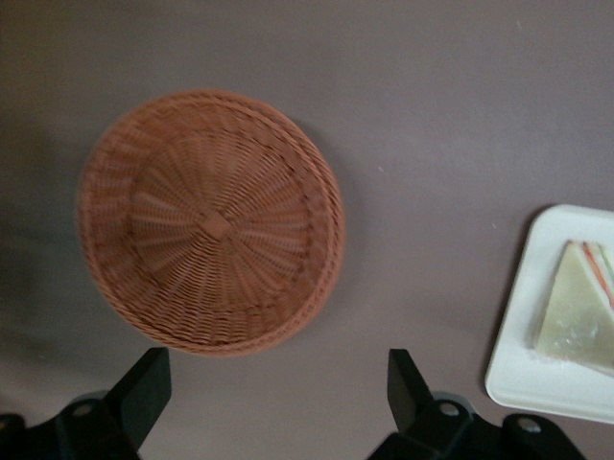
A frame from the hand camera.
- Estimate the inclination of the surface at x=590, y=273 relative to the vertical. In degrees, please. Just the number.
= 90
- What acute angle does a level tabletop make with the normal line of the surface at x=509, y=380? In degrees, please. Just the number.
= 89
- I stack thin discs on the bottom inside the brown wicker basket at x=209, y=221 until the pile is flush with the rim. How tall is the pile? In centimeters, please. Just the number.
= 4.0
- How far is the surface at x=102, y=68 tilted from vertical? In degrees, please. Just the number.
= 90
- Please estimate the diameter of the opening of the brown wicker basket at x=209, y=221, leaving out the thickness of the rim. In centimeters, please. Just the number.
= 27.3
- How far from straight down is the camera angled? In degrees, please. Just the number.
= 12
